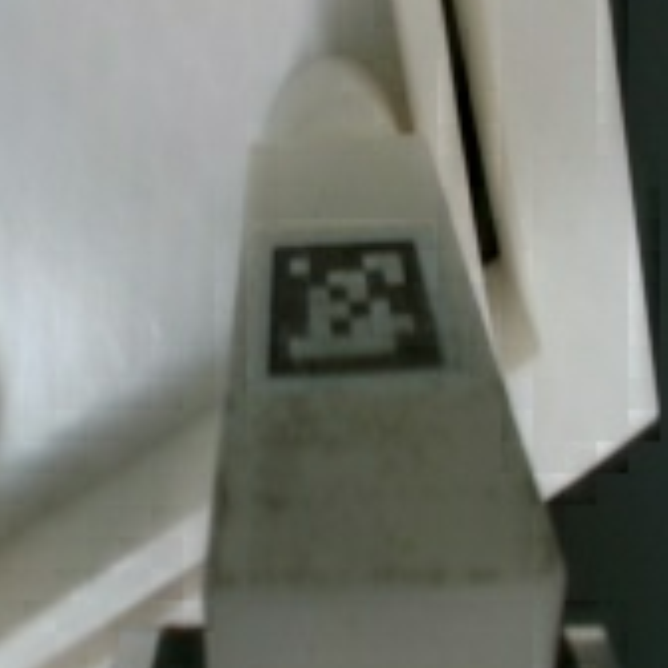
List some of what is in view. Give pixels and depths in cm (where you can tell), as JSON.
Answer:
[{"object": "white panel", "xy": [65, 180], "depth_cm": 13.7}, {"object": "leg", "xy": [359, 459]}]

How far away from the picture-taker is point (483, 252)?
12.9 cm

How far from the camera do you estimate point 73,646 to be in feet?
0.455

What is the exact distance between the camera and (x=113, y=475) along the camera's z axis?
0.155 meters

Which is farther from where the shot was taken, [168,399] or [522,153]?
[168,399]

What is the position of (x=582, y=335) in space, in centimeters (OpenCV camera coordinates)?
(4.8, 0.0, 12.4)

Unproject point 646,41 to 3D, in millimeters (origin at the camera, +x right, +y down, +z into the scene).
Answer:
(67, -35, 138)

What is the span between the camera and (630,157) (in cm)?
14.4

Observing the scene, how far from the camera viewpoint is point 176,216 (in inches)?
5.54

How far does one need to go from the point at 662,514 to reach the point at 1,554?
0.170 meters

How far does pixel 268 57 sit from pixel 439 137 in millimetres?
39

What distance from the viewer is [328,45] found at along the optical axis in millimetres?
133

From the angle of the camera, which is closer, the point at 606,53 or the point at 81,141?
the point at 606,53

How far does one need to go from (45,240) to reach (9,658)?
0.174 ft

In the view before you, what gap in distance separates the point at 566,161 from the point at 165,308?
88 mm

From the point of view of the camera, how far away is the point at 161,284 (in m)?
0.144

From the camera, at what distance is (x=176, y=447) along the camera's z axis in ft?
0.493
